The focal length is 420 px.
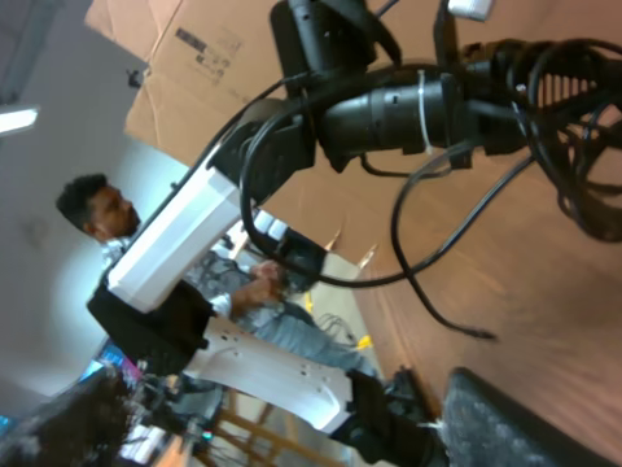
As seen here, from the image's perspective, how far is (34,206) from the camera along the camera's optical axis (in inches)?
145.71

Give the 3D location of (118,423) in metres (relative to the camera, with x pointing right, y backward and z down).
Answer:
(-0.038, -0.081, 0.037)

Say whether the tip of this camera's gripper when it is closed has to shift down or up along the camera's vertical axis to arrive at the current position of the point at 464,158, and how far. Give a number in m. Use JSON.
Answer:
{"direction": "up", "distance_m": 0.084}

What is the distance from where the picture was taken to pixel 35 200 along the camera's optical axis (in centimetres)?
369.2

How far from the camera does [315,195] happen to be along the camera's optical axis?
1019mm

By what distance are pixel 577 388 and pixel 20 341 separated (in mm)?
4822

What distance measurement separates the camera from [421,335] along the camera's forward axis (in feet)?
2.486

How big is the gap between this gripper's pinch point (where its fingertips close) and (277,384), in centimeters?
42.9

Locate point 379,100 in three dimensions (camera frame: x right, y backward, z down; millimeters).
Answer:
(48, -301, -95)

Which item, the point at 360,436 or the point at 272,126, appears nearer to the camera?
the point at 272,126

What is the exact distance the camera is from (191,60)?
934mm

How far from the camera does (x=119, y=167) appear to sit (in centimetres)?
369.8

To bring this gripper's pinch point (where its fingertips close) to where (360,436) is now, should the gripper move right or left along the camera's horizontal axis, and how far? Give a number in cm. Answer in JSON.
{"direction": "right", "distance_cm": 6.3}

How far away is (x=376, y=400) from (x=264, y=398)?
14.3cm

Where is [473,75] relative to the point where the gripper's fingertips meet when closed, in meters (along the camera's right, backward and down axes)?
(0.108, -0.176, -0.135)

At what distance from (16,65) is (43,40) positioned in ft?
1.033

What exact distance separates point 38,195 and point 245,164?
415.2 centimetres

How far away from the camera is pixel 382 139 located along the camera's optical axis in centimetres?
31.0

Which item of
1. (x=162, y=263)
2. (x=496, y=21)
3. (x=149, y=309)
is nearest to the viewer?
(x=162, y=263)

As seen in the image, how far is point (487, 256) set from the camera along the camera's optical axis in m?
0.718

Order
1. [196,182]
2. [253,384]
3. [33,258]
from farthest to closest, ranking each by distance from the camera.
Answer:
[33,258]
[253,384]
[196,182]

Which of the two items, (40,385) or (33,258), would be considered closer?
(33,258)

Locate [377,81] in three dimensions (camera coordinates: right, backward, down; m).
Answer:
(0.048, -0.306, -0.110)

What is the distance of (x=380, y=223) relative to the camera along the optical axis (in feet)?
3.446

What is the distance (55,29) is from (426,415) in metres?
4.049

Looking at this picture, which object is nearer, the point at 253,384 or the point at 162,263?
the point at 162,263

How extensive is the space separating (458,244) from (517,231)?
13.9 centimetres
